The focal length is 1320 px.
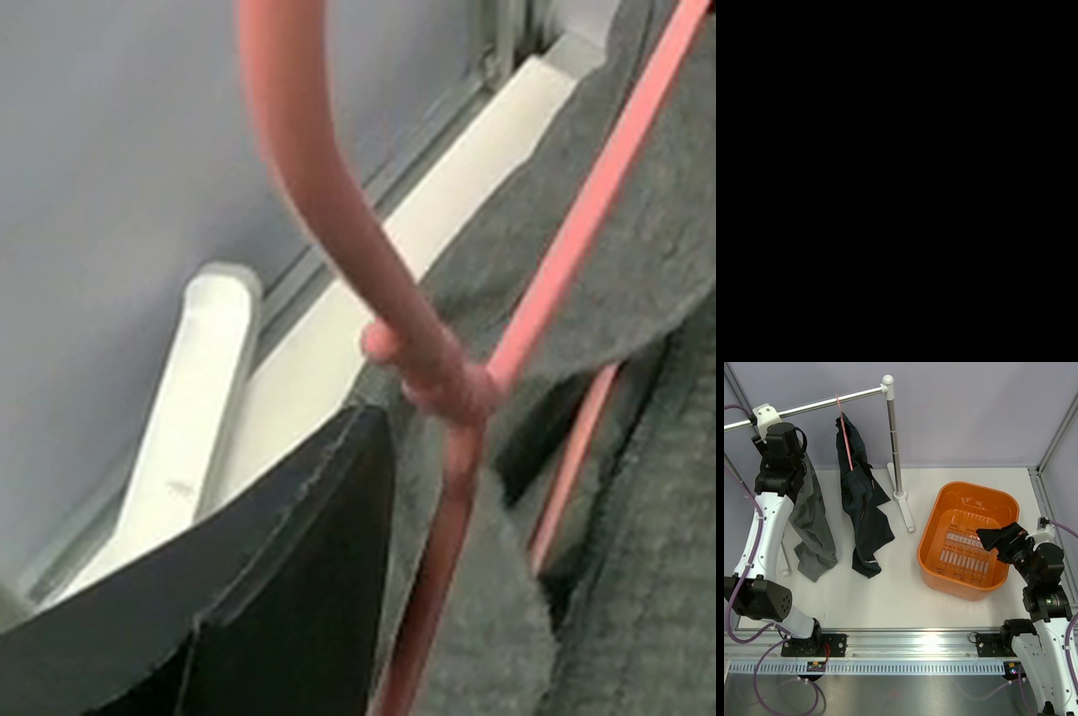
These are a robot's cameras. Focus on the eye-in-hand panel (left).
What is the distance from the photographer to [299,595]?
0.346ft

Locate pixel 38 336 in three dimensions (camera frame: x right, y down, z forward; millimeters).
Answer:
(-115, -9, 513)

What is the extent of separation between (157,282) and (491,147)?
0.176m

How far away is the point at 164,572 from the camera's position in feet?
0.334

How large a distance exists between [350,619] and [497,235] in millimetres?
159

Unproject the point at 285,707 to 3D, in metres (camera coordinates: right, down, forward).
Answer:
(-0.005, 0.026, 0.103)

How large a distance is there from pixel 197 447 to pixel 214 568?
18.30 inches

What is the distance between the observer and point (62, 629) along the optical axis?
92 mm

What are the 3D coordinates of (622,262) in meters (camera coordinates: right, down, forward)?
(0.047, -0.017, 0.231)

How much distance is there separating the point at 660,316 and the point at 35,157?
0.280 metres

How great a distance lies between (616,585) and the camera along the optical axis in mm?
269

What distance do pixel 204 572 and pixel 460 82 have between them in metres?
0.576

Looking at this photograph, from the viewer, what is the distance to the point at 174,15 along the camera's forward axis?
466 mm

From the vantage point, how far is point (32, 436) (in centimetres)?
54.6

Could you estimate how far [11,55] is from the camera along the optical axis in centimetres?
41.9

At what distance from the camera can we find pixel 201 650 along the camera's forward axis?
86 mm

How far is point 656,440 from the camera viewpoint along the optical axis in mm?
272
